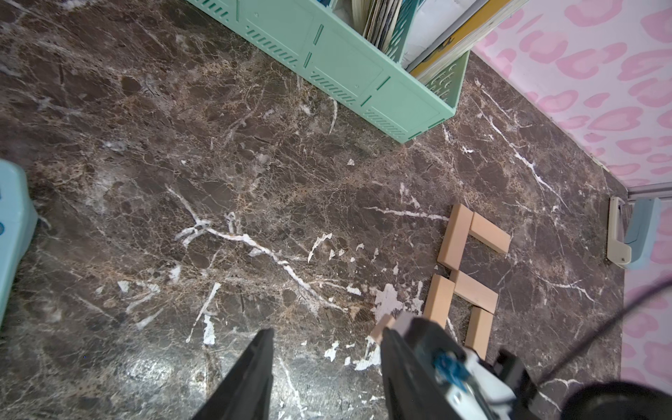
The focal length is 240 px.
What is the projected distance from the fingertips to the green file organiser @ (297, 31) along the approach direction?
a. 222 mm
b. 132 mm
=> a. 222 mm
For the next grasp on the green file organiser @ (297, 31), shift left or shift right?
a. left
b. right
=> a. left
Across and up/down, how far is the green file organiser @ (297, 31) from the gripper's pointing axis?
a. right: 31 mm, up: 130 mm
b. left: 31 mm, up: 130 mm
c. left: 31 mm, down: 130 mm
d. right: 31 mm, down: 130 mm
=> b. left: 31 mm, up: 130 mm
